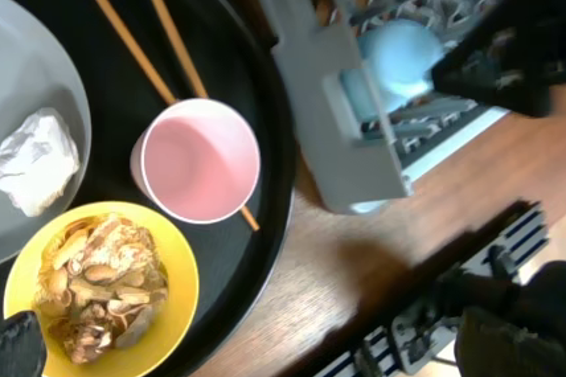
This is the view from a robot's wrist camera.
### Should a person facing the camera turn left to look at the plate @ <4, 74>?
No.

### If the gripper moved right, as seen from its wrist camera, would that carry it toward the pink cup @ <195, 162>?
No.

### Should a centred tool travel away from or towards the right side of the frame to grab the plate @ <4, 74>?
Away from.

